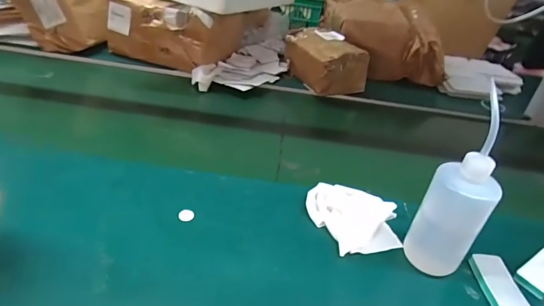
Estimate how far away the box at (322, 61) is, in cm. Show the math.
Edge pixels: (285, 47), (366, 82)
Real size ≈ 23.7 cm
Size in pixels = √((366 - 285)² + (82 - 47)²) = 88 px
Focal length ≈ 380 px
Depth = focal length × real size / size in pixels = 380 × 23.7 / 88 = 102.3 cm
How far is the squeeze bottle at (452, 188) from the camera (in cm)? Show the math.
Edge pixels: (498, 102), (406, 257)
Real size ≈ 22.9 cm
Size in pixels = √((498 - 406)² + (257 - 102)²) = 180 px
Depth = focal length × real size / size in pixels = 380 × 22.9 / 180 = 48.3 cm
